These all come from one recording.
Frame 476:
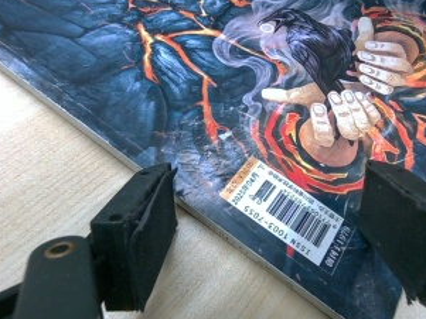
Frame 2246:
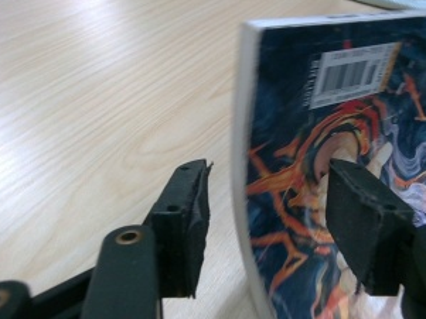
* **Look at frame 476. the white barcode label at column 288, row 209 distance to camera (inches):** 3.7
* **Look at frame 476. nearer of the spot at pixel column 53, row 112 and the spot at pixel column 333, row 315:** spot at pixel column 333, row 315
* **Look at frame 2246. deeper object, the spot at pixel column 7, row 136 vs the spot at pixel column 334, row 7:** spot at pixel column 334, row 7
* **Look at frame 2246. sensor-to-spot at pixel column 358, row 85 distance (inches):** 4.4
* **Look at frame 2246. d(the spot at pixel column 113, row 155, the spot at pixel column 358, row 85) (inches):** 5.8
